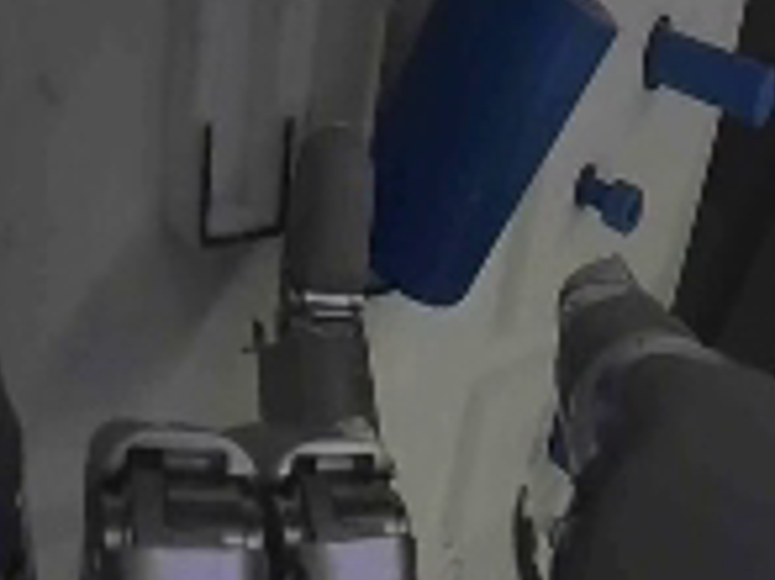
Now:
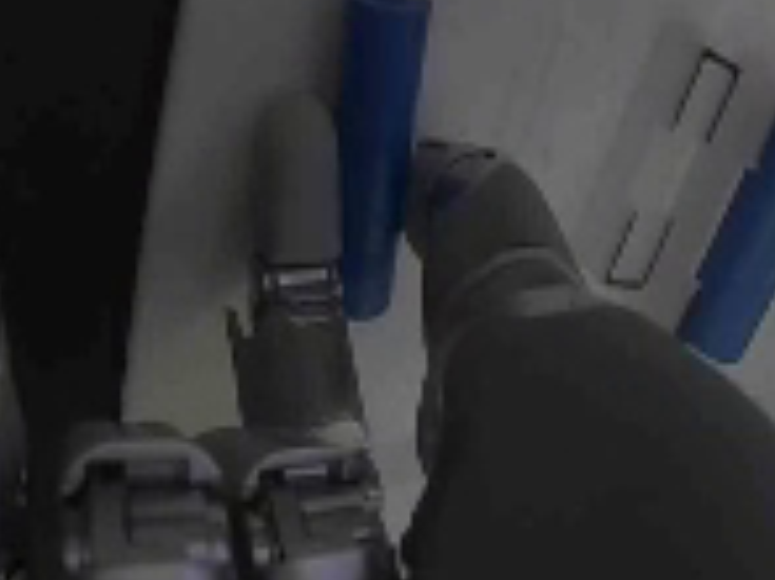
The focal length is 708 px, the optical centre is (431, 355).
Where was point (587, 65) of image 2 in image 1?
out of view
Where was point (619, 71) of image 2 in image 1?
out of view
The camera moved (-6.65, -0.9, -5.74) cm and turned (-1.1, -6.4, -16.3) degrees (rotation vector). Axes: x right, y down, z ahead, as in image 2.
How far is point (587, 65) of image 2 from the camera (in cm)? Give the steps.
Same point in image 1: out of view, so can't triangulate
Depth ≈ 15.7 cm
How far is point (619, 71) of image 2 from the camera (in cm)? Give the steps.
Same point in image 1: out of view, so can't triangulate
Depth ≈ 16.3 cm
